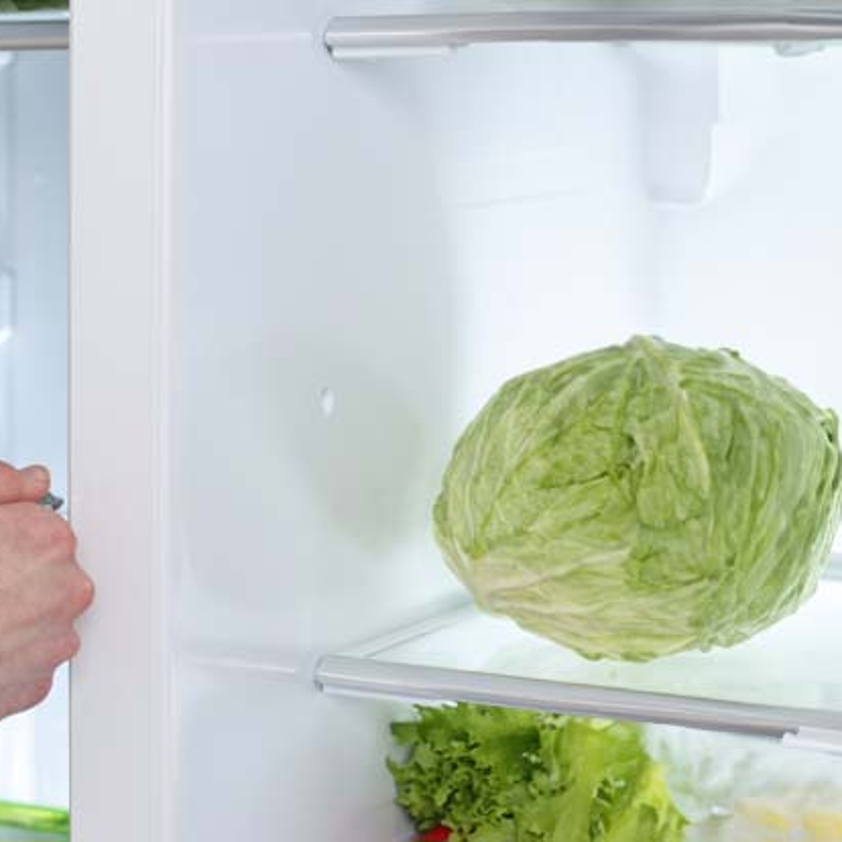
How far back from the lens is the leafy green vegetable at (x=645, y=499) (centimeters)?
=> 173.5cm
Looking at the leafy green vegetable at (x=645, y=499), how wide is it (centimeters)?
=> 19.4cm
